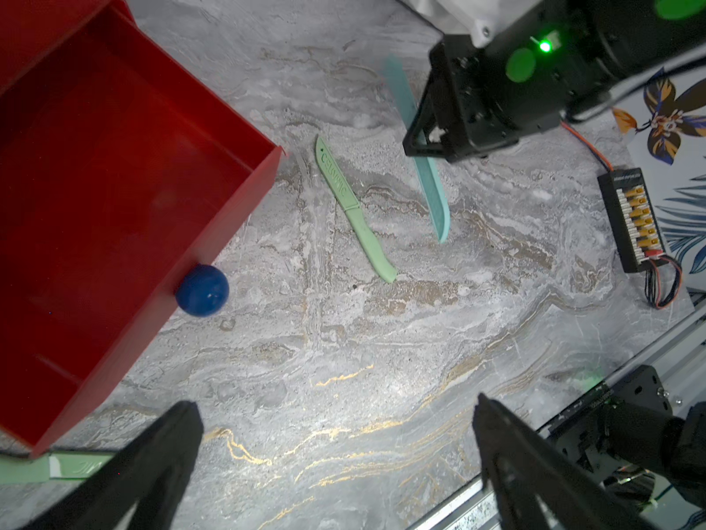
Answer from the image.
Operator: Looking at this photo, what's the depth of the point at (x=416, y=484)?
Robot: approximately 32.3 centimeters
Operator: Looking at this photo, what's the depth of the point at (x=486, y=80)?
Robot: approximately 19.4 centimeters
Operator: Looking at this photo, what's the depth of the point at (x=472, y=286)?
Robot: approximately 36.7 centimeters
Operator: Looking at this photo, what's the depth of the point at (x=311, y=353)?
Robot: approximately 30.3 centimeters
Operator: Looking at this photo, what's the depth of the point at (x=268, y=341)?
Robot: approximately 29.1 centimeters
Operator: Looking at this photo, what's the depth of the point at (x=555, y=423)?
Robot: approximately 38.3 centimeters
